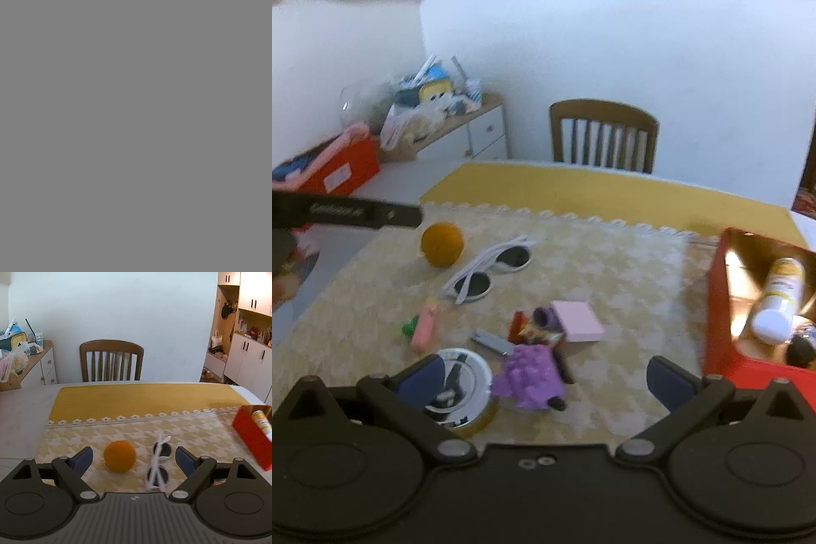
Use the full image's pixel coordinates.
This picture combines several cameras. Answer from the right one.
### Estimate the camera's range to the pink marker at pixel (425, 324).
~0.293m

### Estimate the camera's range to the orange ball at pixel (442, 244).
~0.354m

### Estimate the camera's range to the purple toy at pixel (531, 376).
~0.213m

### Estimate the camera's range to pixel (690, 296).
~0.317m

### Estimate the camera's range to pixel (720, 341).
~0.223m

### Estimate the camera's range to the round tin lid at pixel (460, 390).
~0.226m

